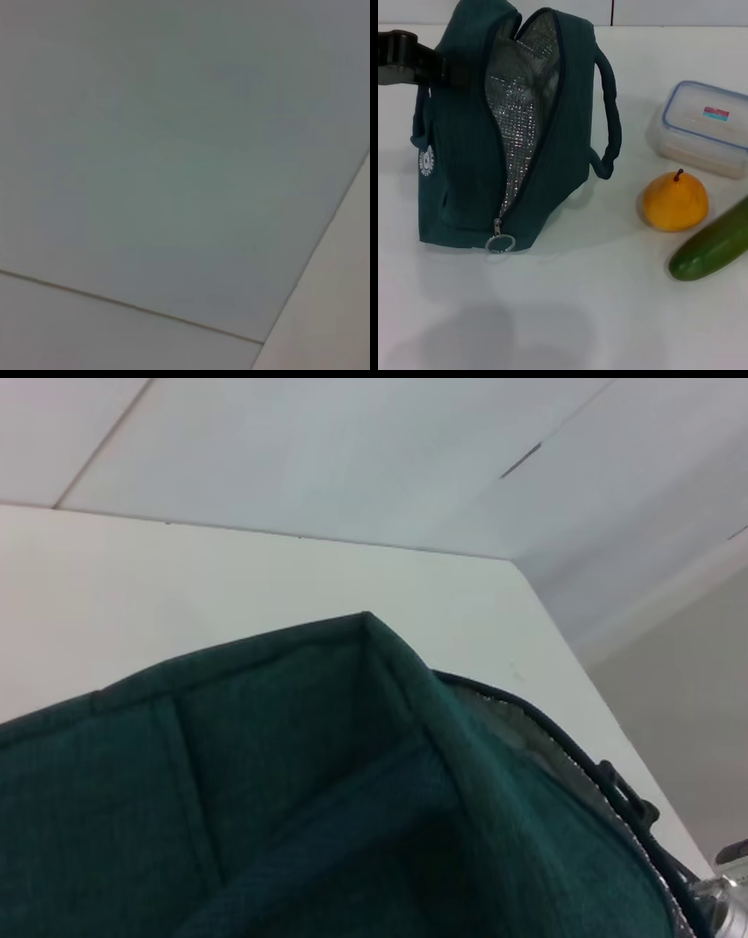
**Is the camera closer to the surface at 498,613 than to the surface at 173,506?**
Nope.

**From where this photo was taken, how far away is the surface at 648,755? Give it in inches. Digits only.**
62.3

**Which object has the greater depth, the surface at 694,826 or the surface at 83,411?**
surface at 694,826

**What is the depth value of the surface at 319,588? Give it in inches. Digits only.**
25.4

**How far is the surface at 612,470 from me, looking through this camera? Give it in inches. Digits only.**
32.4

